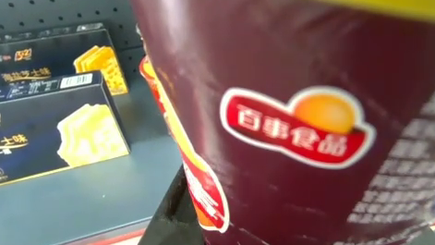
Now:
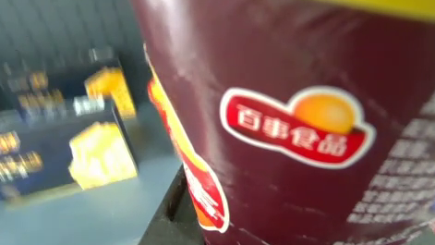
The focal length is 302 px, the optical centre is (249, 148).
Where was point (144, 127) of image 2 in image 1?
[136, 105]
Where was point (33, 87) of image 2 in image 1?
[18, 63]
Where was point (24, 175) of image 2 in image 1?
[9, 156]
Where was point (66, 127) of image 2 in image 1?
[53, 108]
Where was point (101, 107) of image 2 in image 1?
[91, 88]
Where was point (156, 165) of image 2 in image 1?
[149, 145]
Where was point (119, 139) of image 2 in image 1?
[110, 120]
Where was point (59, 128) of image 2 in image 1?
[46, 108]
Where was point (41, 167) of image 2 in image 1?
[27, 149]
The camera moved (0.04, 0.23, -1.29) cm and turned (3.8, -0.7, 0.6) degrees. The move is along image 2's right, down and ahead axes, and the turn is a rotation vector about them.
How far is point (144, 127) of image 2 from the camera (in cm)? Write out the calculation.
In image 1: (136, 105)
Lens distortion: small
Corrected for the turn = (136, 105) rotated by (-3.8, 0.7, -0.6) degrees = (141, 127)
Parallax in x = 141 - 144 = -3 px, too small to triangulate
Depth ≈ 47.0 cm
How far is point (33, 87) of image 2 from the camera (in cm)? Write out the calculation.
In image 1: (18, 63)
Lens distortion: small
Corrected for the turn = (18, 63) rotated by (-3.8, 0.7, -0.6) degrees = (27, 87)
Parallax in x = 27 - 33 = -6 px, too small to triangulate
Depth ≈ 41.7 cm
